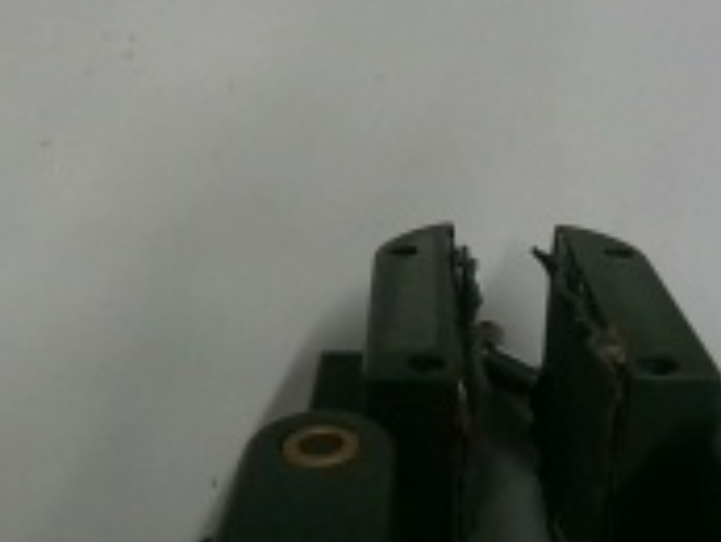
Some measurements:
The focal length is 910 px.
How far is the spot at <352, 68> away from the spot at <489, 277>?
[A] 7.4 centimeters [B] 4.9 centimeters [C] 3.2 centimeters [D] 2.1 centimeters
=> [B]
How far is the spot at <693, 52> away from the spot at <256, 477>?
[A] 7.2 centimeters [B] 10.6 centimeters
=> [B]
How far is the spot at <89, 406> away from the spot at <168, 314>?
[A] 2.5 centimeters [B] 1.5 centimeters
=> [B]
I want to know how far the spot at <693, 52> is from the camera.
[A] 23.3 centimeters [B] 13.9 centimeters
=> [B]
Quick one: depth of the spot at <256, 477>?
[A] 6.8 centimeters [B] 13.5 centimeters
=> [A]
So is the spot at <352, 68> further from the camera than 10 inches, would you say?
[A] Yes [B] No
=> [B]
